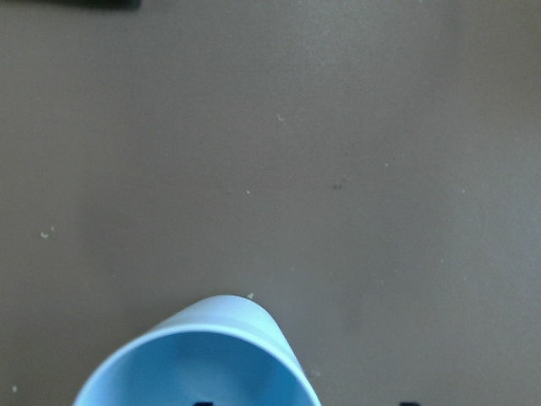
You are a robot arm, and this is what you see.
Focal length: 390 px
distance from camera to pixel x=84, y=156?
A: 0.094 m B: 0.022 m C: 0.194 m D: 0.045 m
C
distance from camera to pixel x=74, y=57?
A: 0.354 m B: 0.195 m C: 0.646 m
B
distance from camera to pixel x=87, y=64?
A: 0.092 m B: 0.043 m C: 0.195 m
C
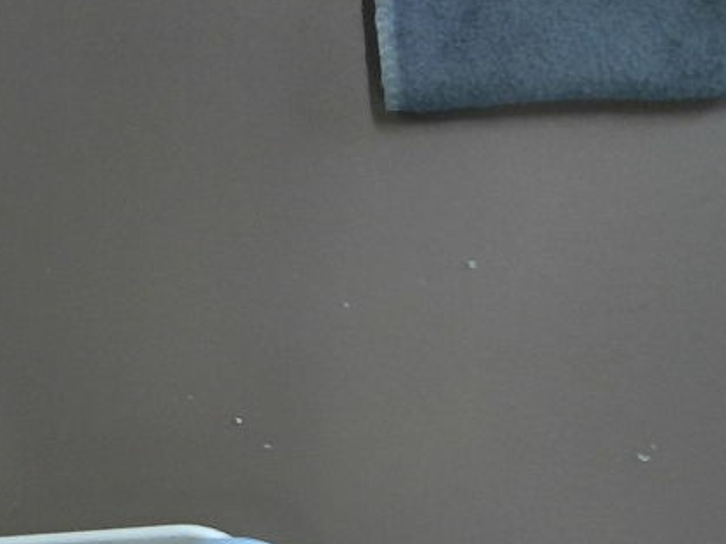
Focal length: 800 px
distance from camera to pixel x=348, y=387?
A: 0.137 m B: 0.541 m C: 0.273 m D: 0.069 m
C
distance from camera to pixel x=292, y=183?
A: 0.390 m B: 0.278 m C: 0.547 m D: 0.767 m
B
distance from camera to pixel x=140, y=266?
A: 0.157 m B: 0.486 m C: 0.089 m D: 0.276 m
D
